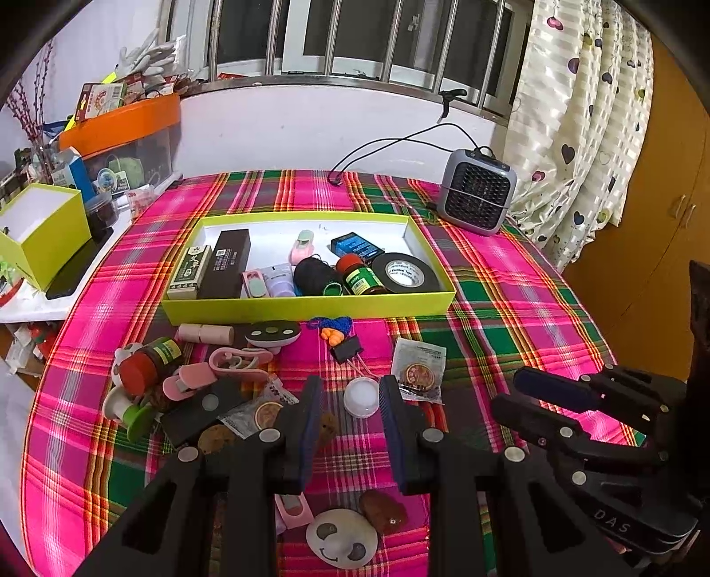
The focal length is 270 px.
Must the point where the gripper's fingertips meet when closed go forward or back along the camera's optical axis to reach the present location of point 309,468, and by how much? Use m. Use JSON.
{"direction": "back", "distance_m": 0.055}

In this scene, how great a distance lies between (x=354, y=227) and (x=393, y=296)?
15.1 cm

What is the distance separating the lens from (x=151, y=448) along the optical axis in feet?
0.48

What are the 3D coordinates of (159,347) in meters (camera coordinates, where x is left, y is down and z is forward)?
(0.145, 0.028, 0.167)

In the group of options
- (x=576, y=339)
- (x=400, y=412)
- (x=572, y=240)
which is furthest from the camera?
(x=572, y=240)

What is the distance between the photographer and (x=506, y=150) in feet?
1.82

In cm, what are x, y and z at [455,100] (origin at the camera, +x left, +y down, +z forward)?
(-27.5, -55.9, 52.3)

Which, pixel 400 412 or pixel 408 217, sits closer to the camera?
pixel 400 412

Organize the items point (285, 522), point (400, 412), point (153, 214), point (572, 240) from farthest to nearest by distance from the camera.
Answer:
point (572, 240) → point (153, 214) → point (285, 522) → point (400, 412)

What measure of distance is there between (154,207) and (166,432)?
1.452 ft

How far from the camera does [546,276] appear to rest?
1.226ft

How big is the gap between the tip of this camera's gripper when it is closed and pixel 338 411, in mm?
77

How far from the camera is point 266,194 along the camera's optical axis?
429 millimetres

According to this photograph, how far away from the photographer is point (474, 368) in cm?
23.5

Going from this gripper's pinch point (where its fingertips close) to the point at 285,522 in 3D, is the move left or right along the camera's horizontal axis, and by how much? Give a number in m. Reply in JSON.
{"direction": "left", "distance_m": 0.039}

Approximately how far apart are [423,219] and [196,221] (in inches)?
14.28

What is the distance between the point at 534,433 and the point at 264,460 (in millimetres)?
121

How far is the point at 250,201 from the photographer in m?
0.41

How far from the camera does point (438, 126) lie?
1.890ft

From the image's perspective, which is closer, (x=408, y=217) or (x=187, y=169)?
(x=408, y=217)

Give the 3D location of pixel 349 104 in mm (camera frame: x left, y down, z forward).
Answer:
(6, -500, 519)

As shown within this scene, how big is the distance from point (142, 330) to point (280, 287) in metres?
0.15

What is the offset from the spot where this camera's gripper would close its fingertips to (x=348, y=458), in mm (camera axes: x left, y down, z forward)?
(3, 69, 41)

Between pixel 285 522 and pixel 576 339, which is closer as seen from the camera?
pixel 285 522

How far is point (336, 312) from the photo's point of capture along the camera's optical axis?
9.57 inches

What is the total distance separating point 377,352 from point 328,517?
14.3 cm

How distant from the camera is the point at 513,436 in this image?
189 mm
